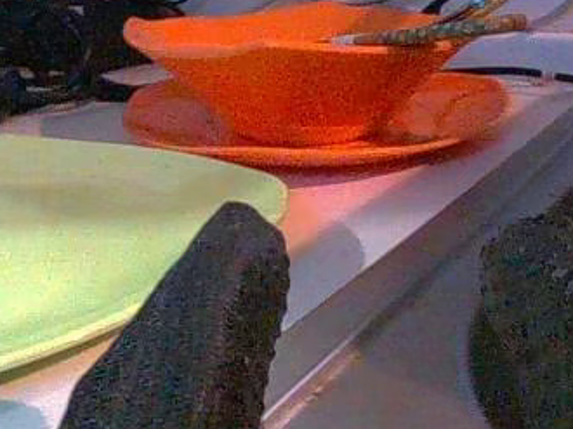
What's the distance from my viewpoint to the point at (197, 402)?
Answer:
64 mm
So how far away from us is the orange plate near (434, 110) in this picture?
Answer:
394 mm
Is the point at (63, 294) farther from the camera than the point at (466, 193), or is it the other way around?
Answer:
The point at (466, 193)
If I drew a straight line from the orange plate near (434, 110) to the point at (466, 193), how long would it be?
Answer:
107 mm
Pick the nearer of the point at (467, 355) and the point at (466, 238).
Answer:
The point at (467, 355)
